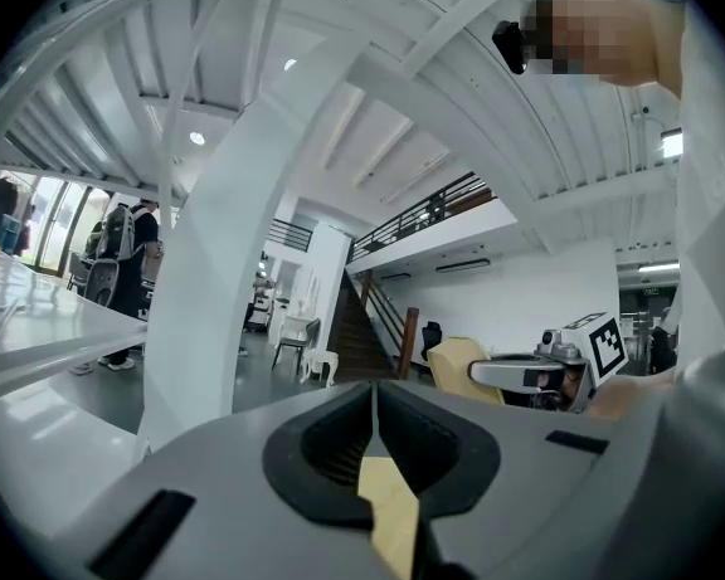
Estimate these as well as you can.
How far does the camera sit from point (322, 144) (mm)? Approximately 4619 millimeters.
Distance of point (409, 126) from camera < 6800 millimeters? Yes.
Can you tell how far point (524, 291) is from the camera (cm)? Approximately 252.6 centimeters.
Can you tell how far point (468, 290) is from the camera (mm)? Approximately 3462 millimeters.
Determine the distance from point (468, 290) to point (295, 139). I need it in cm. Approximately 380.5 centimeters.
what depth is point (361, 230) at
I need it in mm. Approximately 6636 millimeters.
